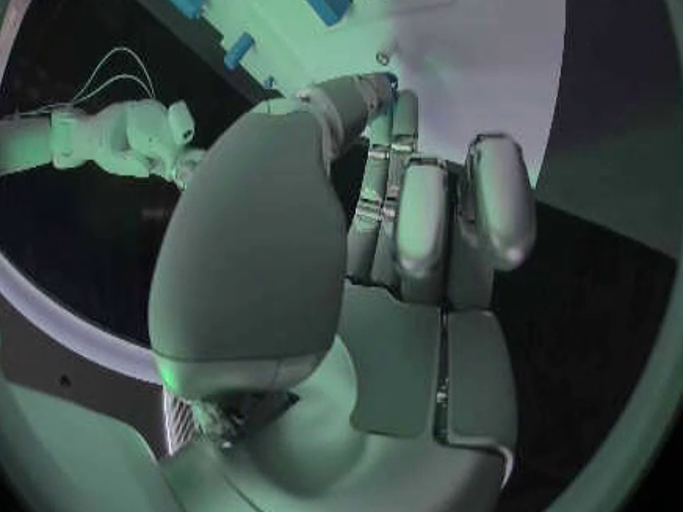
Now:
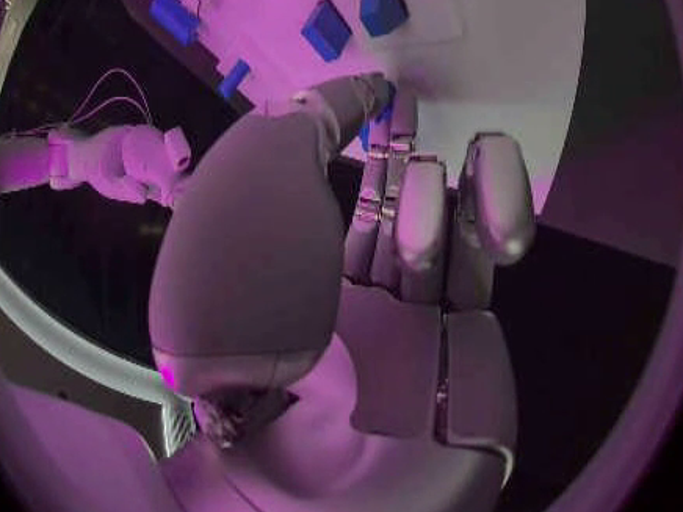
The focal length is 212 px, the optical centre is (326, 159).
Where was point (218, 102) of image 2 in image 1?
[221, 80]
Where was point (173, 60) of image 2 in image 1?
[176, 37]
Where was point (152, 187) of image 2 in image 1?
[156, 160]
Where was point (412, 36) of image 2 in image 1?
[407, 0]
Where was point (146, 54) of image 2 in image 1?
[150, 31]
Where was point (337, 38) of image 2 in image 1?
[338, 3]
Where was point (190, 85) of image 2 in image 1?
[193, 62]
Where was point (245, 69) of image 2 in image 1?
[249, 42]
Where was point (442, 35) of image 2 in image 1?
[435, 1]
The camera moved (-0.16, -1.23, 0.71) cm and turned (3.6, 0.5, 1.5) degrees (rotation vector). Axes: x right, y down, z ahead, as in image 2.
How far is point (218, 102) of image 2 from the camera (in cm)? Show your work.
Match in image 1: (221, 80)
Lens distortion: too large to triangulate
Estimated depth ≈ 66.4 cm
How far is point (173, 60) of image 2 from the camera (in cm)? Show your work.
Match in image 1: (176, 37)
Lens distortion: too large to triangulate
Estimated depth ≈ 54.0 cm
